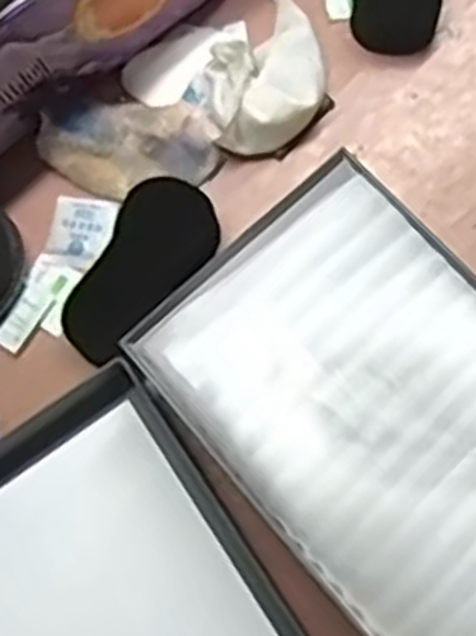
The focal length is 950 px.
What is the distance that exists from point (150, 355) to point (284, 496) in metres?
0.110

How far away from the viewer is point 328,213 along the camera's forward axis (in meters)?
0.560

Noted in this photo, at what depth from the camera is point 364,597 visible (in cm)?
52.4

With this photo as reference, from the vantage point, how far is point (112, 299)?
633 millimetres

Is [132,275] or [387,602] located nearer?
[387,602]

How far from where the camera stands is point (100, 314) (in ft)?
2.069

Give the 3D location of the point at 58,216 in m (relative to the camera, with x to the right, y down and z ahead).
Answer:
(-0.124, -0.072, 0.676)

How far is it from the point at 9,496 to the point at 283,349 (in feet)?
0.680

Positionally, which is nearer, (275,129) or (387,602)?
(387,602)

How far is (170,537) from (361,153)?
0.280 m

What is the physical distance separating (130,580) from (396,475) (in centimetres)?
18.5

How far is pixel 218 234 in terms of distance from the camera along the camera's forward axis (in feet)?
2.134

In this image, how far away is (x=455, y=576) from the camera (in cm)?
51.5

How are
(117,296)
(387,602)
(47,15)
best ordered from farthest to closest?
1. (117,296)
2. (47,15)
3. (387,602)

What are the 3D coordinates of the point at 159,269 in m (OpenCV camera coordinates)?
(-0.051, -0.033, 0.639)

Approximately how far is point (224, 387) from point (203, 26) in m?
0.300

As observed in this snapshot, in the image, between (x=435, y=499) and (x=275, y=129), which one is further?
(x=275, y=129)

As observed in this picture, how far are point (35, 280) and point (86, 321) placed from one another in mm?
62

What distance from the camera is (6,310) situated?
663 mm

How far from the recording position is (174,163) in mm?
661

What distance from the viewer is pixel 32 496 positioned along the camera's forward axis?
62.5cm

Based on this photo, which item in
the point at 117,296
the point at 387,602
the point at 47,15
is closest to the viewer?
the point at 387,602

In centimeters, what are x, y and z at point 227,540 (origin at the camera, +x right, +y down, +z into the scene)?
(-0.5, 13.4, 61.0)
